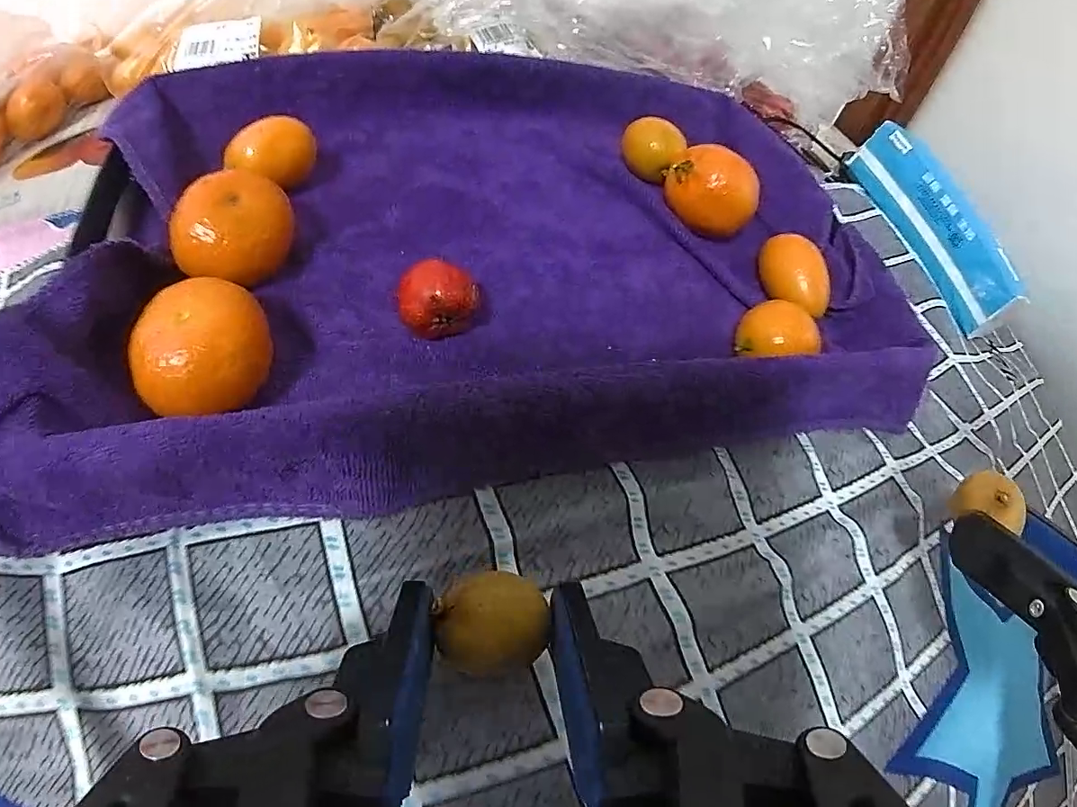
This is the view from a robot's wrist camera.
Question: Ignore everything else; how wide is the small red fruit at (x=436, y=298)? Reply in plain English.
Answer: Measured across, the small red fruit at (x=436, y=298) comes to 0.024 metres.

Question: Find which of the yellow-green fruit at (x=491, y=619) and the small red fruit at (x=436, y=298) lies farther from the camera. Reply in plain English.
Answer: In this photo, of the yellow-green fruit at (x=491, y=619) and the small red fruit at (x=436, y=298), the more distant one is the small red fruit.

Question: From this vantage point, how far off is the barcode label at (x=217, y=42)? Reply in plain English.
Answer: The range from the camera to the barcode label at (x=217, y=42) is 0.206 metres.

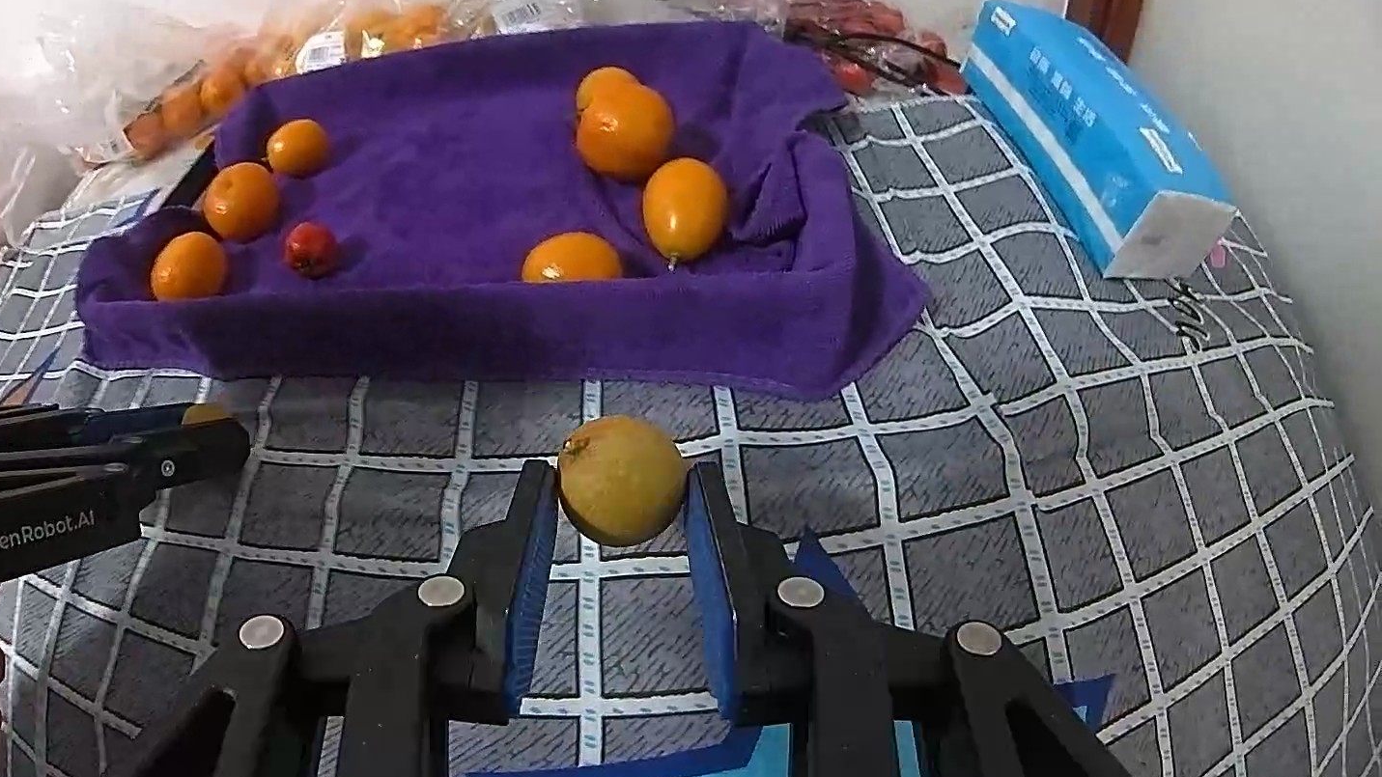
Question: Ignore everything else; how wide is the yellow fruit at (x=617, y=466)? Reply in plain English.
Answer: Measured across, the yellow fruit at (x=617, y=466) comes to 0.023 metres.

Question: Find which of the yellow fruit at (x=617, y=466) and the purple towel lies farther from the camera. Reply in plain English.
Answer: In this photo, of the yellow fruit at (x=617, y=466) and the purple towel, the more distant one is the purple towel.

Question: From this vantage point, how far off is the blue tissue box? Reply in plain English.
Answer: The range from the camera to the blue tissue box is 0.180 metres.

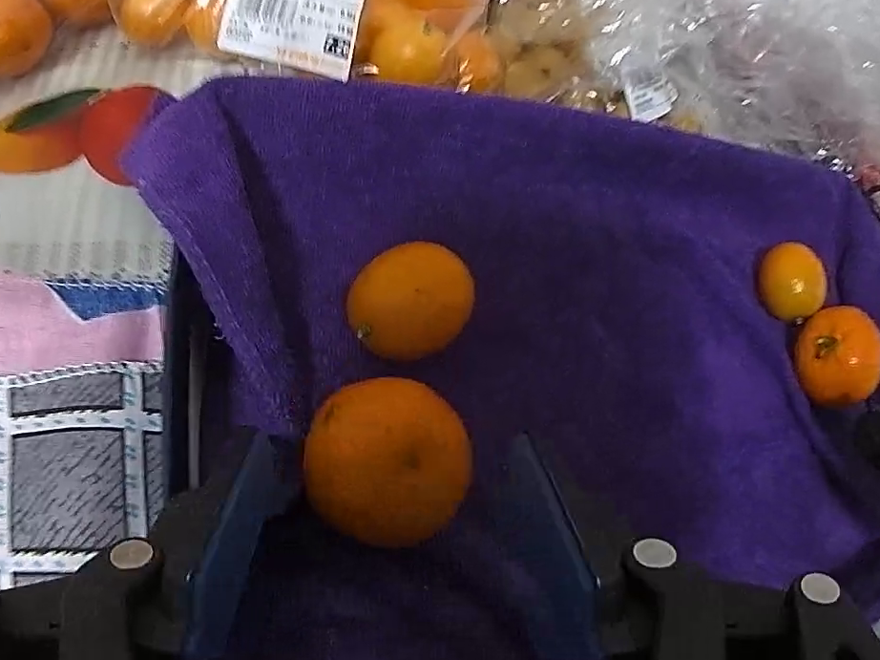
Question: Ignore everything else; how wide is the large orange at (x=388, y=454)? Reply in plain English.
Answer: Measured across, the large orange at (x=388, y=454) comes to 0.040 metres.

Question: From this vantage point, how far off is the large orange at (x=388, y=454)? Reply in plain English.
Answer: The range from the camera to the large orange at (x=388, y=454) is 0.127 metres.

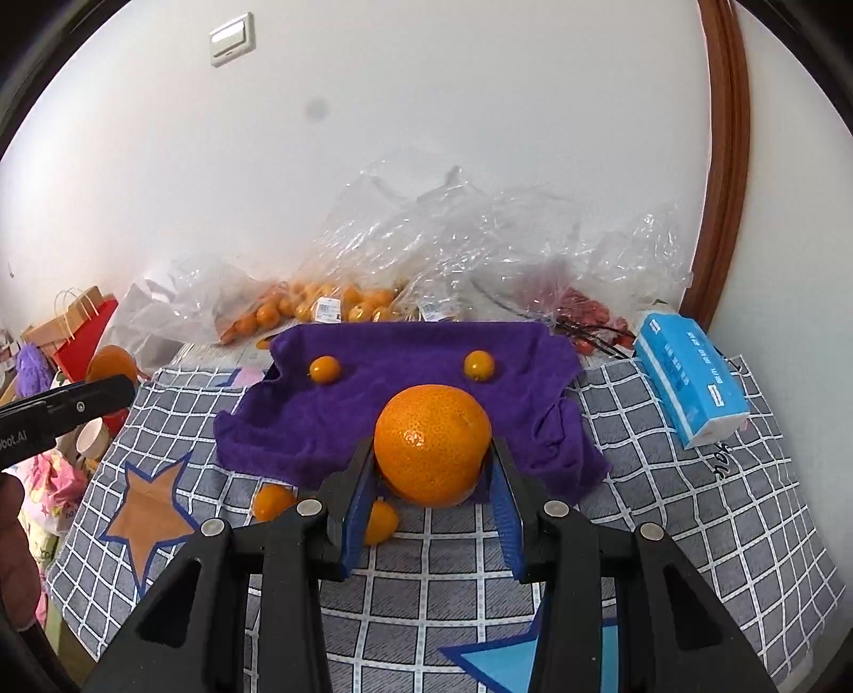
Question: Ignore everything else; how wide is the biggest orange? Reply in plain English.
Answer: Measured across, the biggest orange comes to 0.037 metres.

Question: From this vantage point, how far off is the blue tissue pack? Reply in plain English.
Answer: The range from the camera to the blue tissue pack is 0.230 metres.

